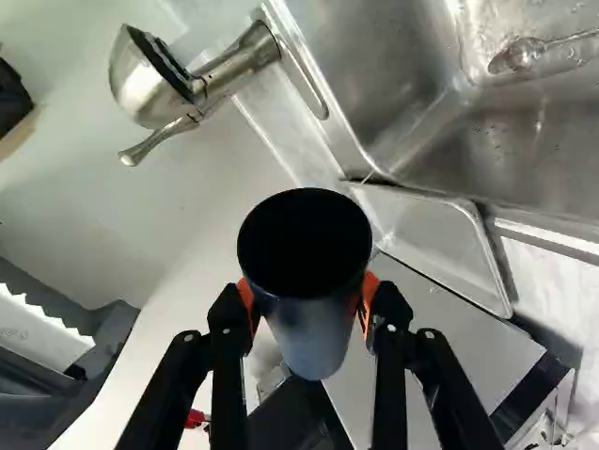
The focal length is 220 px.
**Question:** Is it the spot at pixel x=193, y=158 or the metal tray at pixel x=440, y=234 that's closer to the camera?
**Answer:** the metal tray at pixel x=440, y=234

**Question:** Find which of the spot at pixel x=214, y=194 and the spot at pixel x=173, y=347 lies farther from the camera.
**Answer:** the spot at pixel x=214, y=194

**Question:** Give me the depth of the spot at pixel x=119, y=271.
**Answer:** 450 mm

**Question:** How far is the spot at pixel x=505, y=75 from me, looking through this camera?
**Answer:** 306 mm

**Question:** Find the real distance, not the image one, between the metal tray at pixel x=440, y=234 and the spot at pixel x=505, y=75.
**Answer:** 239 mm

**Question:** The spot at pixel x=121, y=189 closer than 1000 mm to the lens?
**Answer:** yep

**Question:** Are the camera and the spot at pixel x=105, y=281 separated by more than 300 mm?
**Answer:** yep

